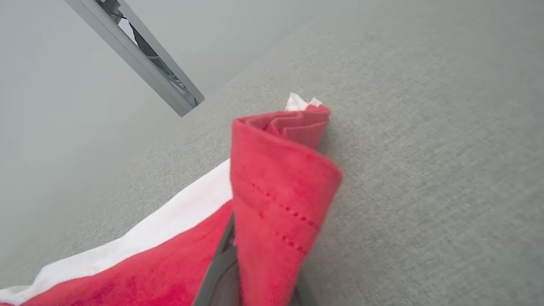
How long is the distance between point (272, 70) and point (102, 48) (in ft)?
1.296

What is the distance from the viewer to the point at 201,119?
0.292 m

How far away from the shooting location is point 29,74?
482 millimetres

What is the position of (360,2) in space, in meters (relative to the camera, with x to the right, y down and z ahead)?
(0.084, -0.145, 0.290)

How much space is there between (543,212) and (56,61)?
2.131 ft

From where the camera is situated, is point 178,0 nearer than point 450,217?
No

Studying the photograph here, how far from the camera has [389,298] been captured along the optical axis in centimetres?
9.9

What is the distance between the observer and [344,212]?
13.1 centimetres

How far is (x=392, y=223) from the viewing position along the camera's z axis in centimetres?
11.7

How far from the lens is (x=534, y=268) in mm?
87

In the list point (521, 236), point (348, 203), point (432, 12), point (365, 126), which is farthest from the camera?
point (432, 12)

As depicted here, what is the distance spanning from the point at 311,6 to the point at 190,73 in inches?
10.93

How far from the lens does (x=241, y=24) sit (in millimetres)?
568

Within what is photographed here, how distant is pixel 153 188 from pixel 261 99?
0.125 m

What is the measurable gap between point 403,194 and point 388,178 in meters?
0.011

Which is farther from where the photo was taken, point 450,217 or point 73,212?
point 73,212

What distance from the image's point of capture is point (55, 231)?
0.300 metres

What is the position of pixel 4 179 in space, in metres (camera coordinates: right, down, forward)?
(-0.589, 0.055, 0.552)

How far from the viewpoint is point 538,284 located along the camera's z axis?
0.084 metres

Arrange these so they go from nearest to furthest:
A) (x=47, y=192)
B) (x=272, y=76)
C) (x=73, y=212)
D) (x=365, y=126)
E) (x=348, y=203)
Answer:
(x=348, y=203), (x=365, y=126), (x=272, y=76), (x=73, y=212), (x=47, y=192)

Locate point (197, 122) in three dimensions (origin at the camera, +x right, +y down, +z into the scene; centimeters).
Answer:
(-7.9, -3.2, 29.0)

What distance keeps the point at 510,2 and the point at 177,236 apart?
9.56 inches

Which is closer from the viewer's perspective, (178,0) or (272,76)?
(272,76)
